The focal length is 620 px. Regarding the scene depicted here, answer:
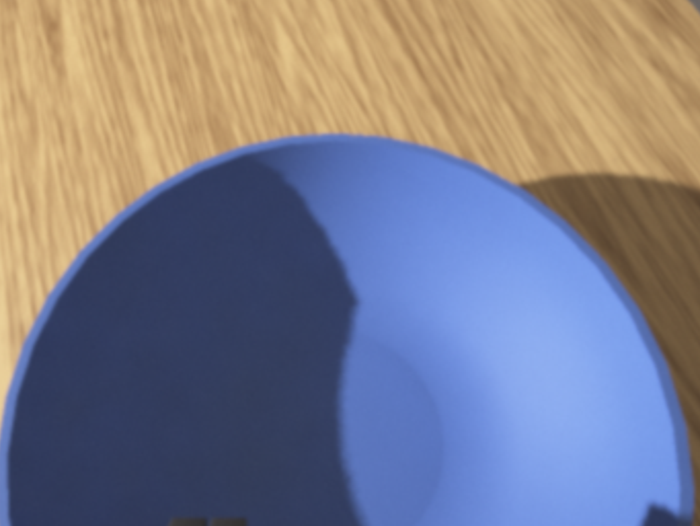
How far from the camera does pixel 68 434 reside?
0.168 metres

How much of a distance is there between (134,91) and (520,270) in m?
0.173

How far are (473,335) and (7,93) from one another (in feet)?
0.714

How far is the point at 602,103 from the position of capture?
0.835ft

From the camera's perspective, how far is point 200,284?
7.89 inches

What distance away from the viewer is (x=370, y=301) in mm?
212

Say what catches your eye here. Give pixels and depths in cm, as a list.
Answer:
- bowl (350,411): 19.7 cm

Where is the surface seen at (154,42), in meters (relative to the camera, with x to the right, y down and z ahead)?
(-0.087, -0.099, 0.266)

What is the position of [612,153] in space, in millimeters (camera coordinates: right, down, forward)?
(99, -42, 245)

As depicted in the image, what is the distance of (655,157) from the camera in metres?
0.244

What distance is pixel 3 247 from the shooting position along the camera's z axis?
0.223 meters

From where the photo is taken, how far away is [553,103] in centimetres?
25.4

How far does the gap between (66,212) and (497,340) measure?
16.4cm

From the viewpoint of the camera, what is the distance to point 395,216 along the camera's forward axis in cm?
20.4
